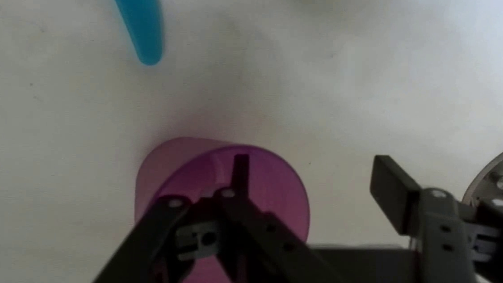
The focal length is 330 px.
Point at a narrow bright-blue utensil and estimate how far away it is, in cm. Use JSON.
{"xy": [141, 18], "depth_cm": 16.0}
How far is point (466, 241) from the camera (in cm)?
9.1
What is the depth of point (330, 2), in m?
0.184
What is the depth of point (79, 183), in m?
0.198
